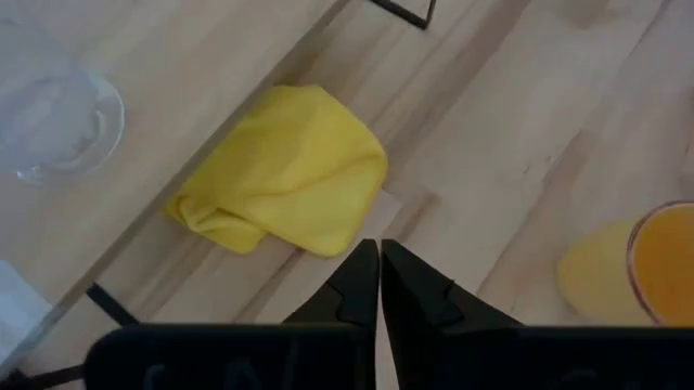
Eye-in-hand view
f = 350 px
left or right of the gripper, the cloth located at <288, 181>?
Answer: left
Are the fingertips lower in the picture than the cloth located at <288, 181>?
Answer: yes
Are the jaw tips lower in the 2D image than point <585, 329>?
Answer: no
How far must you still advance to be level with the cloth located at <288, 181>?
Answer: 20.3 cm
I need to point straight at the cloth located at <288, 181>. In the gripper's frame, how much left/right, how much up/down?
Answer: 6.5 cm left / 3.7 cm down
